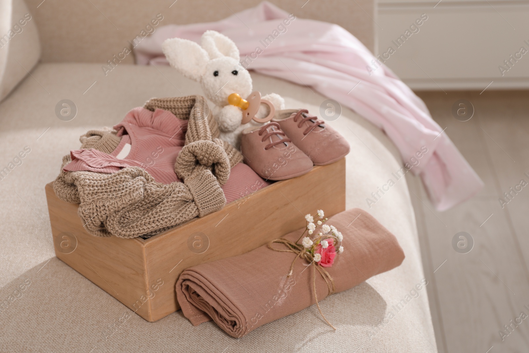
1. I need to know: is the wooden crate at (189, 239) nearer the camera than the white toy bunny at (218, 78) is?
Yes.
2. Range to the folded fabric roll at (271, 284), in inches? Answer in a sentence.
The range from the camera to the folded fabric roll at (271, 284) is 30.2 in.
3. the pair of pink baby shoes at (291, 145) or the surface at (101, 219) nearer to camera
Answer in a sentence.
Of the pair of pink baby shoes at (291, 145) and the surface at (101, 219), nearest the camera position is the surface at (101, 219).
4. Give me the range from the camera to the surface at (119, 289). [inches] Answer in a sentence.
The distance between the lens and the surface at (119, 289) is 31.1 in.
5. how far apart the wooden crate at (189, 239) and the pair of pink baby shoes at (291, 145)
[inches] Answer in a sentence.
The distance separating the wooden crate at (189, 239) and the pair of pink baby shoes at (291, 145) is roughly 7.4 in.
